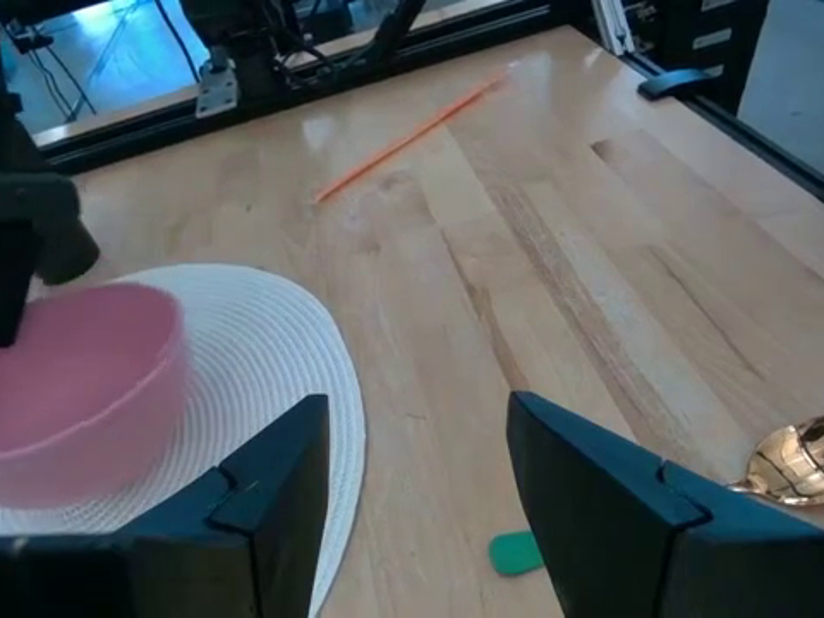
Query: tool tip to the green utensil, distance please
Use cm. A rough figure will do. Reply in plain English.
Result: Around 19 cm, I'd say.
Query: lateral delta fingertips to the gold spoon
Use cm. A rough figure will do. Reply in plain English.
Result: Just about 19 cm to the right.
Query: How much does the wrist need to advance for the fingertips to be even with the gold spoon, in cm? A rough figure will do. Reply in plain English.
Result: About 11 cm along the axis.
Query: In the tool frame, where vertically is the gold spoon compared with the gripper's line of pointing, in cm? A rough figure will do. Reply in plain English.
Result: Around 9 cm down, I think.
